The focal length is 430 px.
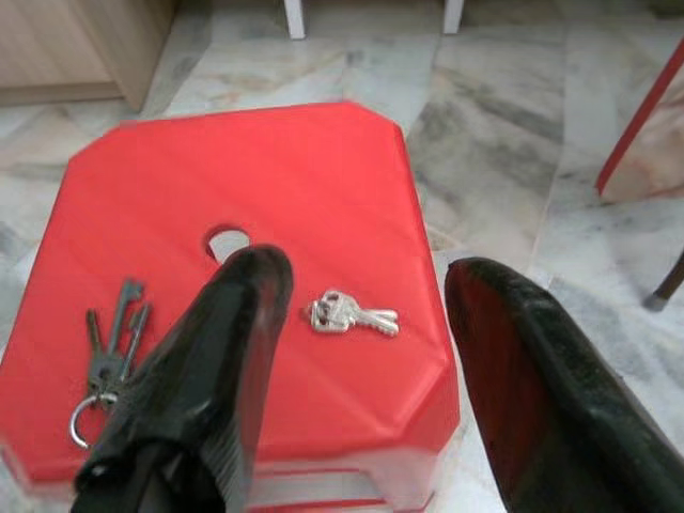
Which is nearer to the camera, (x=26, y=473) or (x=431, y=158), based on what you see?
(x=26, y=473)

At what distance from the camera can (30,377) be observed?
234 millimetres

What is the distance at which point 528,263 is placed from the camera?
0.74 metres

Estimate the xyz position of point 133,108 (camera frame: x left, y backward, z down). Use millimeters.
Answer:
(467, -968, -330)

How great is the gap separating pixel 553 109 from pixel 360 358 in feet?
2.98

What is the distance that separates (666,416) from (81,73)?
1210 millimetres

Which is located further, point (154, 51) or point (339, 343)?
point (154, 51)

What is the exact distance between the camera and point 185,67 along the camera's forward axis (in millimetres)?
1072

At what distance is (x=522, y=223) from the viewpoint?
30.78 inches

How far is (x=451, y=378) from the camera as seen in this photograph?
0.23 metres

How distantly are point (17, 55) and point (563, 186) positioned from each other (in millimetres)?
1116

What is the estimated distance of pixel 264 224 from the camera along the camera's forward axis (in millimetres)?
280

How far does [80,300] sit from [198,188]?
10.3 centimetres

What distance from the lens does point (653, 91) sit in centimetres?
41.7

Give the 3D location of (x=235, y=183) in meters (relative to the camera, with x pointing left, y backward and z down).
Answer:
(0.073, -0.301, -0.049)

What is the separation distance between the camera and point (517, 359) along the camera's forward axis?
65 mm

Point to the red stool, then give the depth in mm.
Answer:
(161,192), 302 mm
